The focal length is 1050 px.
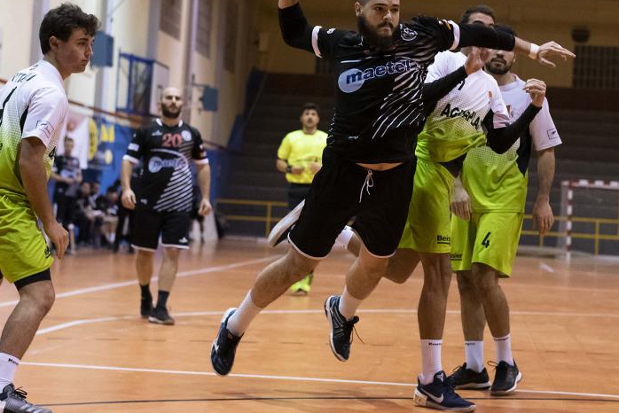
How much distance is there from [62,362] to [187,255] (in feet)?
44.6

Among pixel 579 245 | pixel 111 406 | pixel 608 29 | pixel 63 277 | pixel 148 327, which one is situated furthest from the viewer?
pixel 608 29

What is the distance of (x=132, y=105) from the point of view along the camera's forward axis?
23.0 m

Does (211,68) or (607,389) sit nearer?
(607,389)

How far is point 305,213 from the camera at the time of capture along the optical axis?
5428mm

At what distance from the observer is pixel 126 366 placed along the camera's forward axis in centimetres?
634

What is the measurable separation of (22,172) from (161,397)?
140 cm

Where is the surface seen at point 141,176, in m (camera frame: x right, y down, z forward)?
(-1.52, -0.27, 9.54)

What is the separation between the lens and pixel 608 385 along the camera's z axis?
6428 millimetres

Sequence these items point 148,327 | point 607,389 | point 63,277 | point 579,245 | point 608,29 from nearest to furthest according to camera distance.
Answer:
point 607,389 < point 148,327 < point 63,277 < point 579,245 < point 608,29

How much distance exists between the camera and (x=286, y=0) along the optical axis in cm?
543

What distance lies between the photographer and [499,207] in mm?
6235

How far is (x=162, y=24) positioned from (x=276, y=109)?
11.1 meters

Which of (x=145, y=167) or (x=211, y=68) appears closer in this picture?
(x=145, y=167)

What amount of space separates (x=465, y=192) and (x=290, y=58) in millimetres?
31717

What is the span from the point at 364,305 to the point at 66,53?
628 cm

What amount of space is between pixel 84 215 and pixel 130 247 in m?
1.32

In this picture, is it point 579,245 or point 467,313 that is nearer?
point 467,313

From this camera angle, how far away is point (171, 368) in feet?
20.9

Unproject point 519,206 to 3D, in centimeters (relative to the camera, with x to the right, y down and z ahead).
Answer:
(126, 0, 626)

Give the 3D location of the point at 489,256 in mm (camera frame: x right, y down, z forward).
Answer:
(1046, 292, 6093)

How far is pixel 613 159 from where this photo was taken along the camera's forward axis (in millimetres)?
33643

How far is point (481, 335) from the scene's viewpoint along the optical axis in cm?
632
